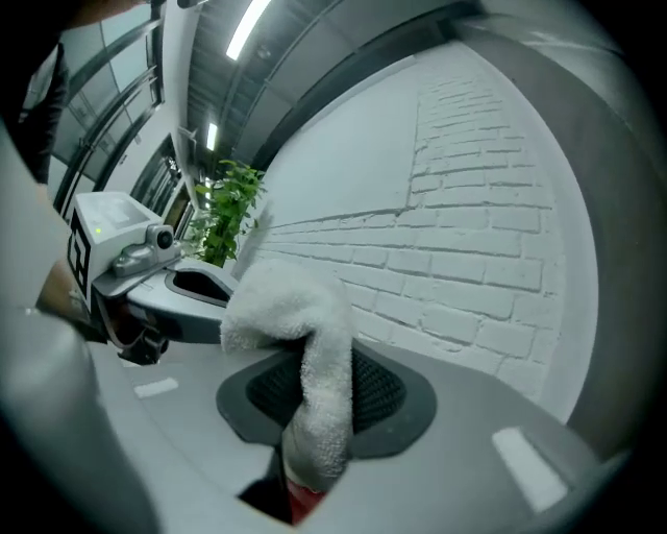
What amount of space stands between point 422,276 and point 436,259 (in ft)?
0.175

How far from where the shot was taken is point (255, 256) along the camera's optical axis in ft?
4.124

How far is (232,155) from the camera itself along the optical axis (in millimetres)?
3120

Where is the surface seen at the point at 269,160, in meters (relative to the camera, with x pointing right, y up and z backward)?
(-1.481, 2.404, -3.215)

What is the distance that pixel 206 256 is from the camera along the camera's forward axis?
1108mm

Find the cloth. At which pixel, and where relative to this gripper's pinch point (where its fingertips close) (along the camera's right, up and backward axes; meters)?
(296,312), offset (-0.012, 0.025, 0.024)

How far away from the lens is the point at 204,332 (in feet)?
0.279

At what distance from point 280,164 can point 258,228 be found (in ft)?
4.089

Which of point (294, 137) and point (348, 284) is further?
point (294, 137)

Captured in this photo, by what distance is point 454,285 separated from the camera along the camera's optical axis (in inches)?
11.28

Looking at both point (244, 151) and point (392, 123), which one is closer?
point (392, 123)

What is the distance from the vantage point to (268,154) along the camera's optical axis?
3.065m

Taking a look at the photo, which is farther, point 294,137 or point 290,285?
point 294,137

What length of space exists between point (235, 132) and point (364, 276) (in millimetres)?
4190

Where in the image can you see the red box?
(303, 504)

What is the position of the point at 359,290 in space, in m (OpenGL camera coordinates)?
(0.081, -0.087, -0.458)

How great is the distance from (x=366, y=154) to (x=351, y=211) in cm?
33.1

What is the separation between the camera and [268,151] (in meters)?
2.981

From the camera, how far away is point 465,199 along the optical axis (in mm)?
313
